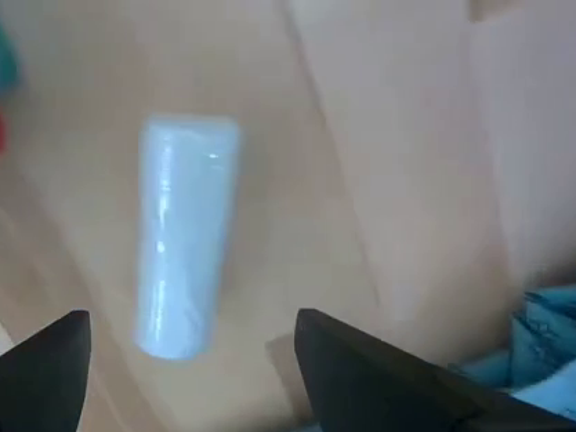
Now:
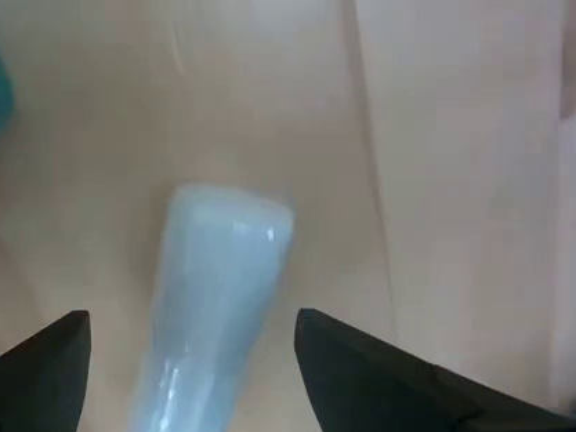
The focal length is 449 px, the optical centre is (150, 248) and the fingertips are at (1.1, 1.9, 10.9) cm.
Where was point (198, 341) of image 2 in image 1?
[178, 248]
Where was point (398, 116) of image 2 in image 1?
[327, 38]
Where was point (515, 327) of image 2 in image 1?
[466, 221]
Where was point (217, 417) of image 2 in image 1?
[204, 303]
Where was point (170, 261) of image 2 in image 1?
[149, 183]
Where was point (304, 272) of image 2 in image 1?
[265, 181]
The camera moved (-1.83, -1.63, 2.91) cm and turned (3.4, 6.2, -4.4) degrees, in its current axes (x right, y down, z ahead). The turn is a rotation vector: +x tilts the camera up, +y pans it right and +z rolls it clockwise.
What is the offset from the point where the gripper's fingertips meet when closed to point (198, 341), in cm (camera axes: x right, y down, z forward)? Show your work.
Match in image 1: (178, 248)
Lens distortion: small
With the camera's turn undone = (178, 248) rotated by (-3.4, -6.2, 4.4) degrees = (128, 275)
Parallax in x = 128 − 198 = -70 px
Pixels from centre = 128 − 150 = -22 px
Depth = (focal length × move right − pixels from centre × move ahead) / parallax = (449 × (-1.83) − (-22) × 2.91) / (-70) = (-821.67 − (-64.02)) / (-70) = -757.65 / (-70) = 10.8 cm
Right of the camera = (x − centre x) × depth / focal length = (198 − 150) × 10.8 / 449 = 1.2 cm
Down from the camera = (y − centre y) × depth / focal length = (341 − 248) × 10.8 / 449 = 2.2 cm
From the fingertips = (right, down, depth) − fingertips = (1.2, 2.2, 10.8) − (1.1, 1.9, 10.9) = (0.1, 0.3, -0.1) cm
Would the fingertips close on that exact spot? yes
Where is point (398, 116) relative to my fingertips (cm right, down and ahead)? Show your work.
Match in image 1: (327, 38)
Lens distortion: small
With the camera's turn undone = (327, 38) rotated by (-3.4, -6.2, 4.4) degrees = (283, 88)
Parallax in x = 283 − 398 = -115 px
Pixels from centre = 283 − 150 = 133 px
Depth = (focal length × move right − pixels from centre × move ahead) / parallax = (449 × (-1.83) − 133 × 2.91) / (-115) = (-821.67 − 387.03) / (-115) = -1208.7 / (-115) = 10.5 cm
Right of the camera = (x − centre x) × depth / focal length = (398 − 150) × 10.5 / 449 = 5.8 cm
Down from the camera = (y − centre y) × depth / focal length = (116 − 248) × 10.5 / 449 = -3.1 cm
From the fingertips = (right, down, depth) − fingertips = (5.8, -3.1, 10.5) − (1.1, 1.9, 10.9) = (4.7, -5.0, -0.4) cm
Would the fingertips close on that exact spot? no
